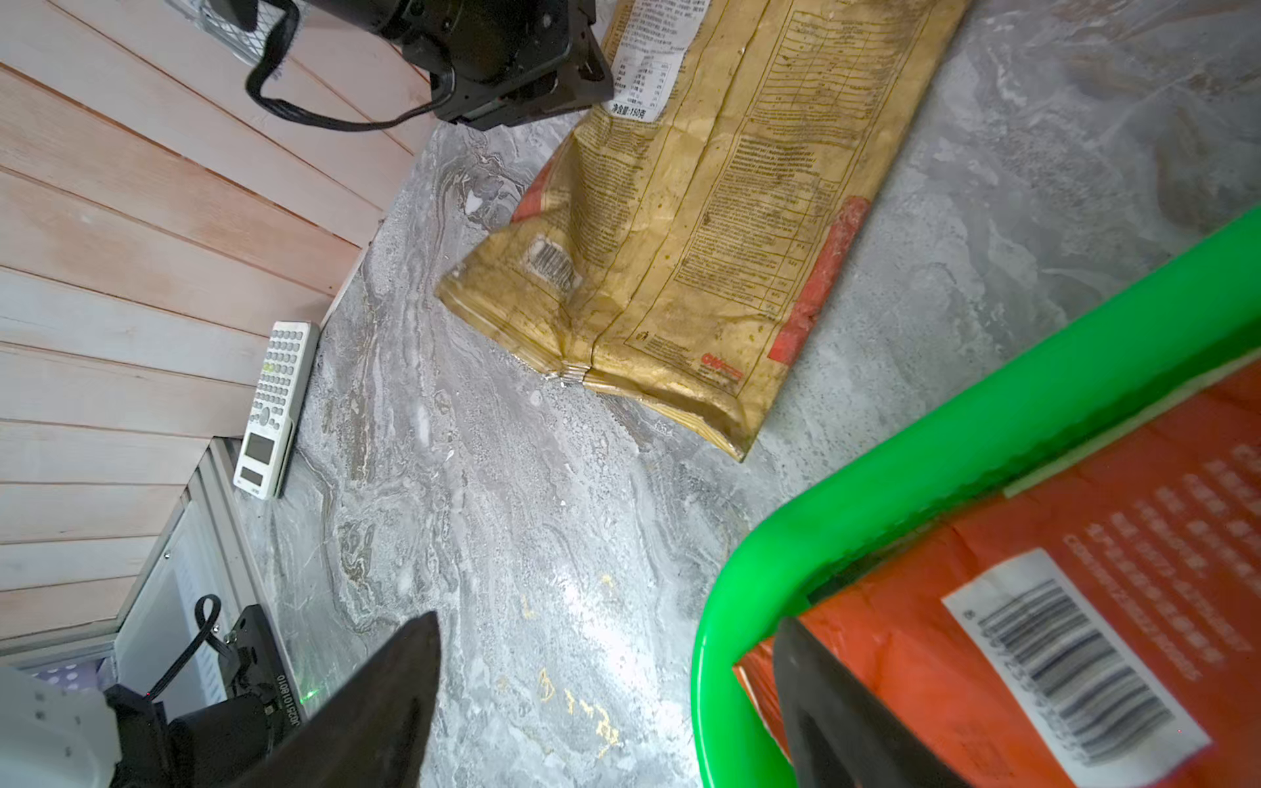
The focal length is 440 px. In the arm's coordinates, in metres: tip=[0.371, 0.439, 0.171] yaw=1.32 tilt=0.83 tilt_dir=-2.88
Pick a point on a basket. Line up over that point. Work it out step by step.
Basket: pixel (955, 437)
Spot straight below the gripper: (750, 563)
Offset right in the image ≈ 0.074 m
Offset up in the image ≈ 0.044 m
Image right, in the arm's axes = (cos(yaw), sin(yaw)) = (cos(1.32), sin(1.32)) = (0.248, 0.969)
Image up, in the arm's axes = (-sin(yaw), cos(yaw)) = (-0.969, 0.248)
Move = offset right × image right + offset up × image up = 0.074 × (0.248, 0.969) + 0.044 × (-0.969, 0.248) = (-0.024, 0.083) m
Goal = tip + move = (0.371, 0.439) + (-0.024, 0.083) = (0.347, 0.522) m
Distance to move = √((-0.024)² + 0.083²) = 0.086 m
Lined up before the move (within 0.02 m)? 0.086 ≥ 0.02, so no
